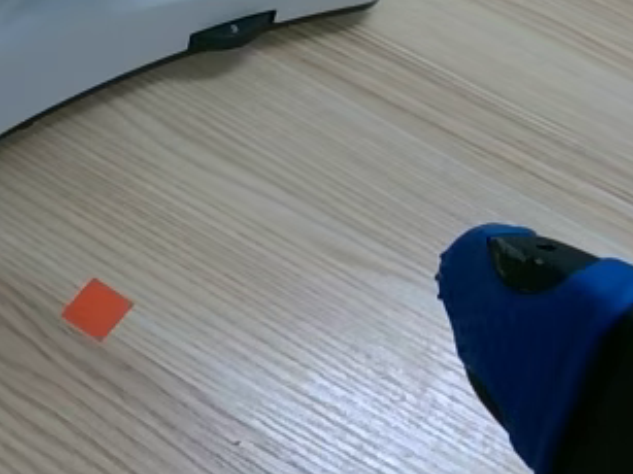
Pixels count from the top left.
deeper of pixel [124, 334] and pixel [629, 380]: pixel [124, 334]
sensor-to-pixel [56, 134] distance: 32.5cm
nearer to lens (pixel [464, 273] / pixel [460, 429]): pixel [464, 273]
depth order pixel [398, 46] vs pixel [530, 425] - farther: pixel [398, 46]
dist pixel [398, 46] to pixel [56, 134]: 16.7cm
